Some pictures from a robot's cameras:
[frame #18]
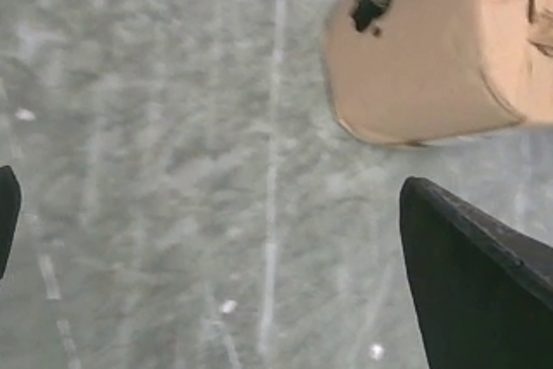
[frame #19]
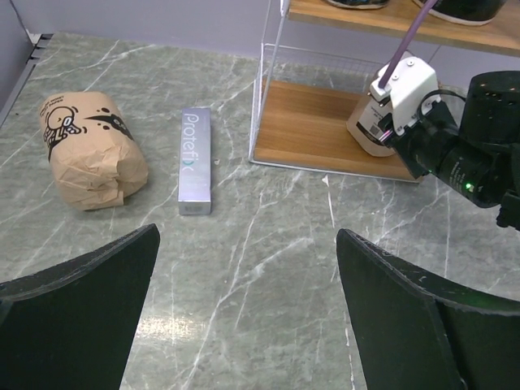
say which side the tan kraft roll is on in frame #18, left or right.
Right
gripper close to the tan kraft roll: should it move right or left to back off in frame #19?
Right
